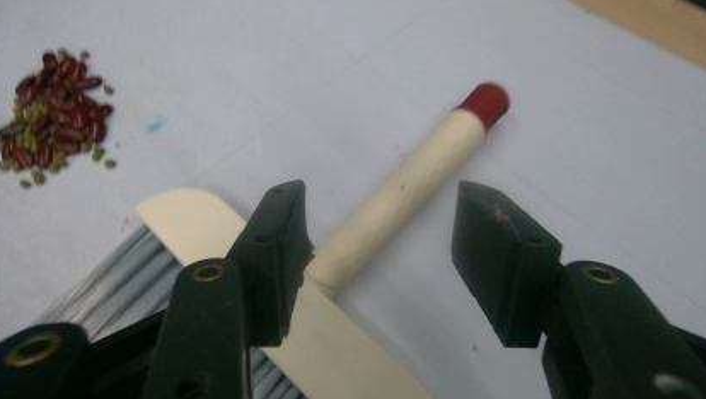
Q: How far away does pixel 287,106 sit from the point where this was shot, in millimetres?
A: 219
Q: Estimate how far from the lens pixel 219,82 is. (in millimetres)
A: 227
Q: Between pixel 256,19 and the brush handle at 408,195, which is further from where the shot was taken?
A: pixel 256,19
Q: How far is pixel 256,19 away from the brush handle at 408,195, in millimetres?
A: 173
